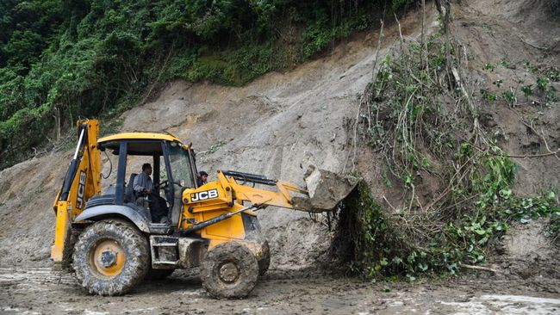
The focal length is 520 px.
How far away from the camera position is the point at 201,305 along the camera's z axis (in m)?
6.74

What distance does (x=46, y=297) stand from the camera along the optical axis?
24.2 ft

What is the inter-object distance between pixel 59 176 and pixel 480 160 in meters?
12.1

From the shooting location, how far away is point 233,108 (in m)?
16.2

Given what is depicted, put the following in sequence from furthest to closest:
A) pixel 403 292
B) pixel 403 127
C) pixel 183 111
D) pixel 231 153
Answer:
pixel 183 111 > pixel 231 153 > pixel 403 127 > pixel 403 292

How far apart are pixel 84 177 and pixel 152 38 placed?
11877 mm

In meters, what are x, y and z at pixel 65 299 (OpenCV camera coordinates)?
(-2.98, 1.97, 7.24)

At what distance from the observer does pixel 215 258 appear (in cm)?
707

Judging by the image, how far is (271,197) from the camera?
297 inches

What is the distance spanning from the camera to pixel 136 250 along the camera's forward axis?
7.36 meters

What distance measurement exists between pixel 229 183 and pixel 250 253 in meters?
1.08

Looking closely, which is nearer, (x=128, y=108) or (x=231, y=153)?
(x=231, y=153)

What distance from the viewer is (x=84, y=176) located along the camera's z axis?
8219 millimetres

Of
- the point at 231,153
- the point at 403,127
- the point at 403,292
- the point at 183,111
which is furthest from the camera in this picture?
the point at 183,111

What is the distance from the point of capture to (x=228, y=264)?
709 centimetres

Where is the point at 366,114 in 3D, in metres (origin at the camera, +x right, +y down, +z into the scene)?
(1.87, -0.94, 11.23)

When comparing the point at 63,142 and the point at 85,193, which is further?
the point at 63,142

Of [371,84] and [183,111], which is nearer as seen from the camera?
[371,84]

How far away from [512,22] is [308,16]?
606 centimetres

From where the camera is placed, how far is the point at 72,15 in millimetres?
24641

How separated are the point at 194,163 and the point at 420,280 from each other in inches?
153

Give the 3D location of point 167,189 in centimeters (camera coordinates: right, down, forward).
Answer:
(-168, 48, 777)

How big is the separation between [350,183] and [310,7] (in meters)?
10.3
